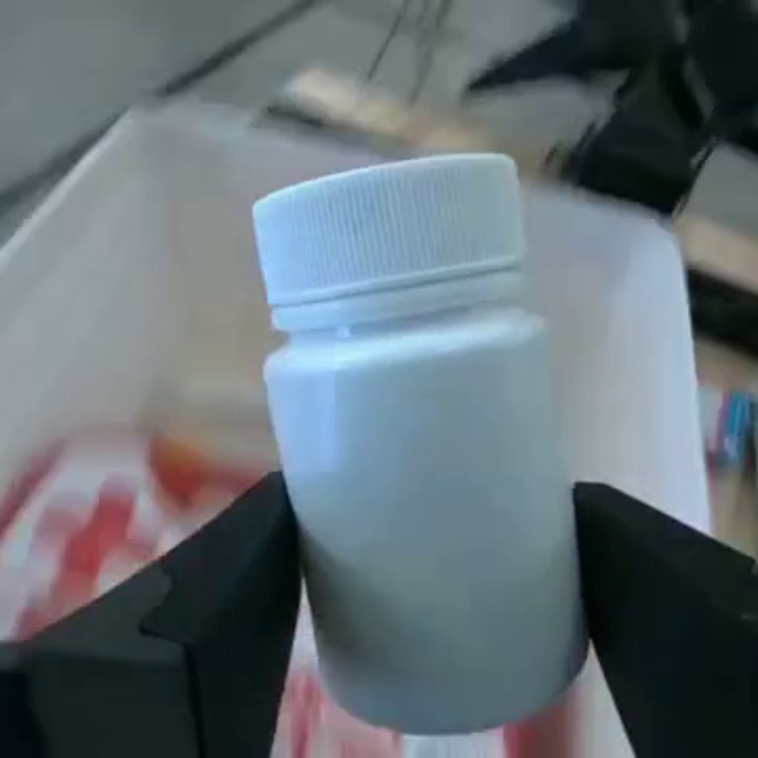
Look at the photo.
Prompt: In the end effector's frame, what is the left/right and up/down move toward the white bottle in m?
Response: Getting the TCP in line with the white bottle takes 0.006m to the left and 0.023m up.

